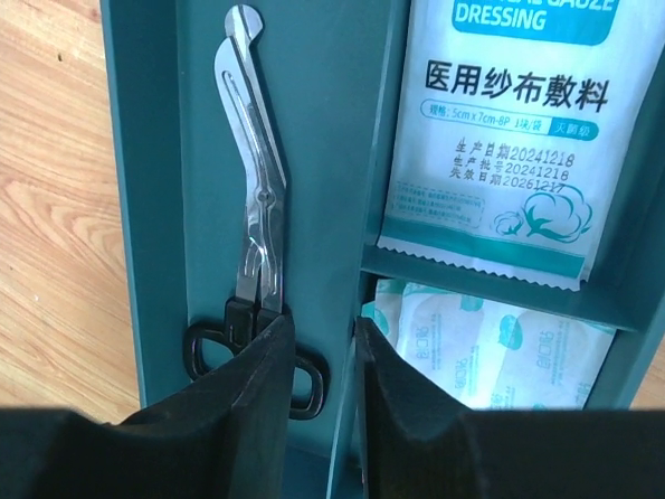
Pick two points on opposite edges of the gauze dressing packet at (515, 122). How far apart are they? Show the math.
Physical size ≈ 6.1 cm
Edge pixels: (402, 100), (628, 145)
Size in the image = √((628 − 402)² + (145 − 100)²) = 230 px
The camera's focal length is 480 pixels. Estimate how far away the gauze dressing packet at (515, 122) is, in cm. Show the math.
Depth = focal length × physical size ÷ size in the image = 480 × 6.1 ÷ 230 = 12.7 cm
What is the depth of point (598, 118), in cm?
12.3
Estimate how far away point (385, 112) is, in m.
0.134
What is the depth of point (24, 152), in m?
0.189
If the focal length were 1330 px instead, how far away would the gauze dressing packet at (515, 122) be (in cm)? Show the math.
Depth = focal length × physical size ÷ size in the image = 1330 × 6.1 ÷ 230 = 35.3 cm
